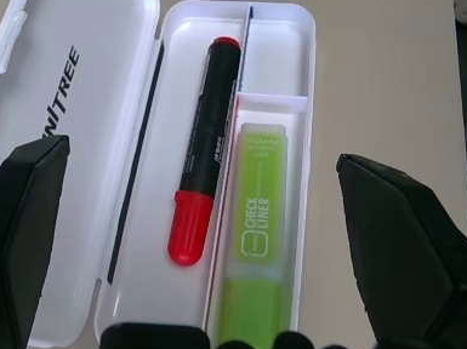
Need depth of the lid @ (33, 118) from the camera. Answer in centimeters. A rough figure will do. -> 20
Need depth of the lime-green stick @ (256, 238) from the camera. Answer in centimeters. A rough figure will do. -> 22
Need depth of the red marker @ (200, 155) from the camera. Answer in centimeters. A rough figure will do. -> 24
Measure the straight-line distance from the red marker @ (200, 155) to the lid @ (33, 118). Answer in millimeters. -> 83
